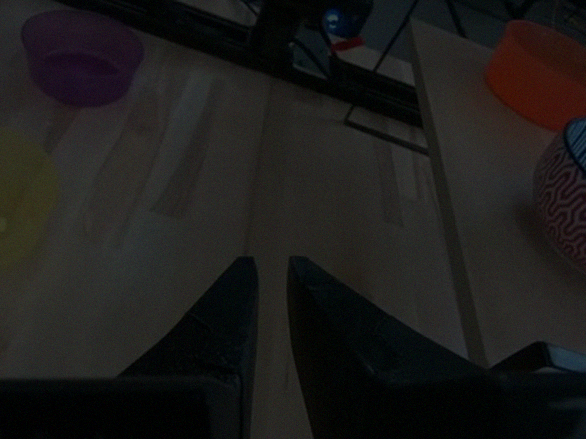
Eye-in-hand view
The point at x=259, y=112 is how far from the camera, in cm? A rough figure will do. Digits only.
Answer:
55
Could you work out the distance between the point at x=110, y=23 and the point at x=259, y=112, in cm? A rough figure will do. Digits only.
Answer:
19
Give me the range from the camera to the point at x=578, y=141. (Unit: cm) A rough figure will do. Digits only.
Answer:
33
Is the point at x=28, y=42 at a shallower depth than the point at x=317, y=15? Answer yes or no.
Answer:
yes
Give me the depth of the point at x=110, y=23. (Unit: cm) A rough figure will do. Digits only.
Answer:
49
